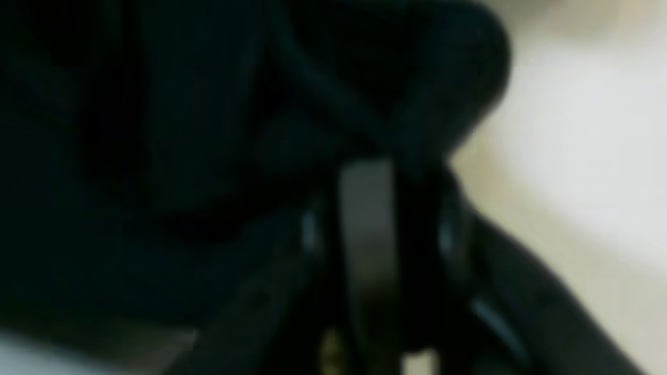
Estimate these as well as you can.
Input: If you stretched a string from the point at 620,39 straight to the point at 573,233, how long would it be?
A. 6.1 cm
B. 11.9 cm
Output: A. 6.1 cm
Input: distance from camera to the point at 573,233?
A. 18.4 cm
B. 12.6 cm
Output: A. 18.4 cm
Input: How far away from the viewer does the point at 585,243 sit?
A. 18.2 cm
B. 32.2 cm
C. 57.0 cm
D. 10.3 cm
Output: A. 18.2 cm
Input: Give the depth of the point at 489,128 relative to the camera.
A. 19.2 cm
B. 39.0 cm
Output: A. 19.2 cm
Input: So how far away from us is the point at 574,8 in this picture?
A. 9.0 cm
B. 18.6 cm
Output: B. 18.6 cm
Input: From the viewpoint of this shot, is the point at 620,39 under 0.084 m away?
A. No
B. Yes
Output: A. No
